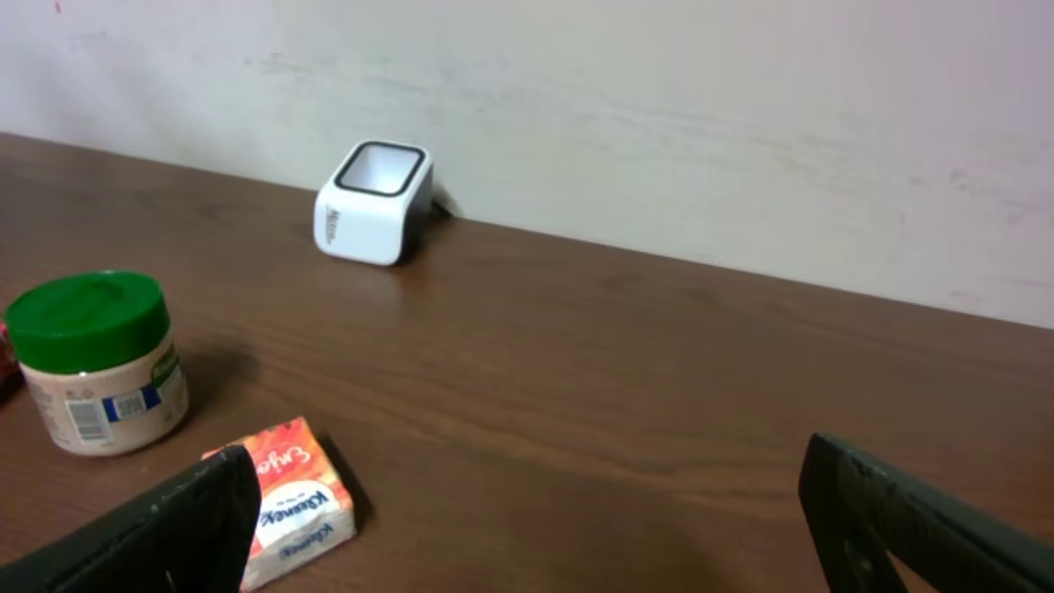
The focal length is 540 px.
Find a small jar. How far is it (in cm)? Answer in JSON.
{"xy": [89, 330], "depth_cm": 25.1}
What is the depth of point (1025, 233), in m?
0.52
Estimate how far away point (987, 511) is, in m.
0.33
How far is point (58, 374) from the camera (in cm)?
25.1
